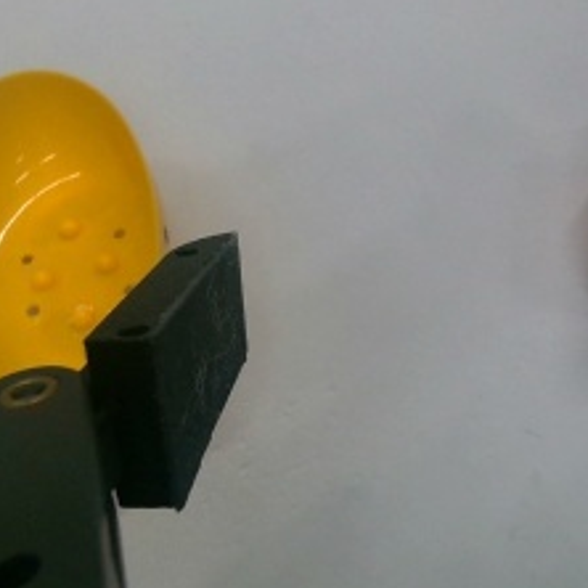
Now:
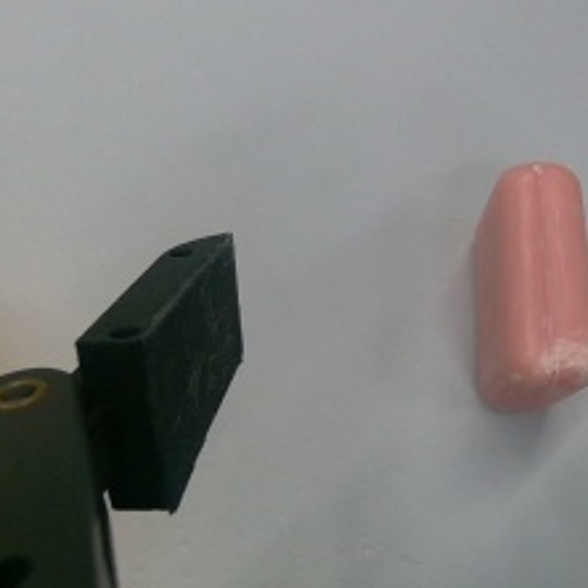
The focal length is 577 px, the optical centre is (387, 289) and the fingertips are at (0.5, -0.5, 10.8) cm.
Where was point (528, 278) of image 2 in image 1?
out of view
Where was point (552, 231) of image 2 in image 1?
out of view
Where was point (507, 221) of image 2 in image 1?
out of view
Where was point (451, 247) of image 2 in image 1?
[579, 187]
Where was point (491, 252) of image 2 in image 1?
out of view
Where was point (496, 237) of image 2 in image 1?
out of view
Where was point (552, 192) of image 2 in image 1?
out of view
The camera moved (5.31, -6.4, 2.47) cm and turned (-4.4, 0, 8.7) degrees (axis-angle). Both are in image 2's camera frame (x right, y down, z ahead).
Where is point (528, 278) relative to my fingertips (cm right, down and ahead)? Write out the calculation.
Same point in image 1: out of view, so can't triangulate
Estimated depth ~ 18.0 cm
Right of the camera = (x - centre x) * depth / focal length = (528 - 387) * 18.0 / 577 = 4.4 cm
Down from the camera = (y - centre y) * depth / focal length = (278 - 289) * 18.0 / 577 = -0.3 cm
Offset = (right, down, depth) - fingertips = (4.4, -0.3, 18.0) - (0.5, -0.5, 10.8) = (3.9, 0.2, 7.2) cm
Between the fingers? no
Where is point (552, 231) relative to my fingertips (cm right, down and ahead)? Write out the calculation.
Same point in image 1: out of view, so can't triangulate
Estimated depth ~ 18.5 cm
Right of the camera = (x - centre x) * depth / focal length = (552 - 387) * 18.5 / 577 = 5.3 cm
Down from the camera = (y - centre y) * depth / focal length = (231 - 289) * 18.5 / 577 = -1.9 cm
Offset = (right, down, depth) - fingertips = (5.3, -1.9, 18.5) - (0.5, -0.5, 10.8) = (4.8, -1.4, 7.7) cm
Between the fingers? no
